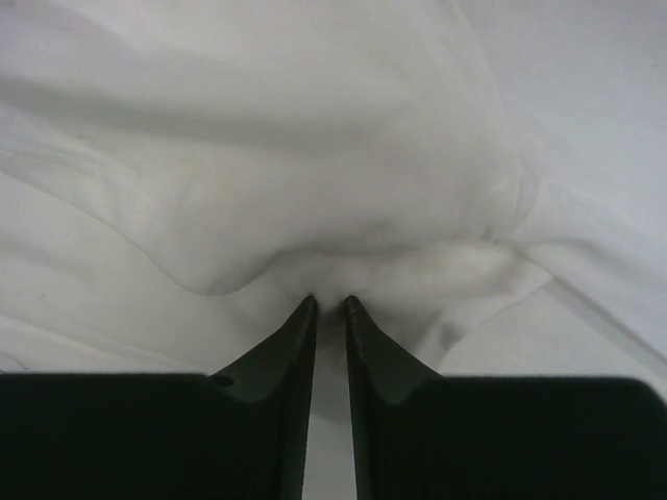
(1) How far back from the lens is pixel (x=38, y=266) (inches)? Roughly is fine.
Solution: 7 in
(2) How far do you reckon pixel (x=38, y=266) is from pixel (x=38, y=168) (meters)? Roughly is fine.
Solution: 0.04 m
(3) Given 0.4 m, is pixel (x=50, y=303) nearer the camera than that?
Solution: Yes
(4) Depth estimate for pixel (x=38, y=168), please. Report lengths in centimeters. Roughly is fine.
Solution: 17 cm
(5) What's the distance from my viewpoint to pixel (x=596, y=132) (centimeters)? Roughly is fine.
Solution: 12 cm
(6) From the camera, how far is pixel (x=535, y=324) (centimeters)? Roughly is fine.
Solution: 14 cm
